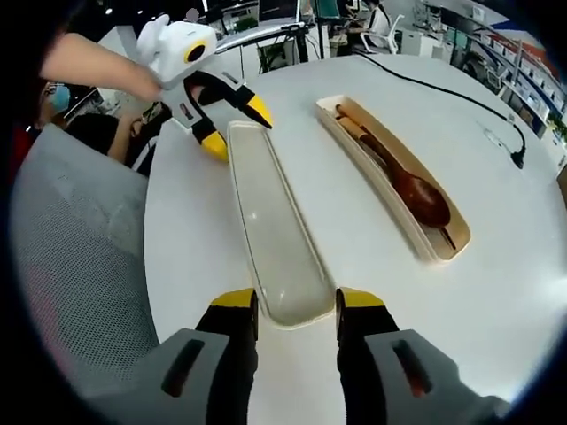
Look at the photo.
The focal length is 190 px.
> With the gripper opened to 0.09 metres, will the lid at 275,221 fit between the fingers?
yes
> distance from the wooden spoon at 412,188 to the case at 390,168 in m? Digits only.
0.035
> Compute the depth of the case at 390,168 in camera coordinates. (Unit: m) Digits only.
0.169
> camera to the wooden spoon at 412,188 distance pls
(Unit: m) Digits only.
0.143
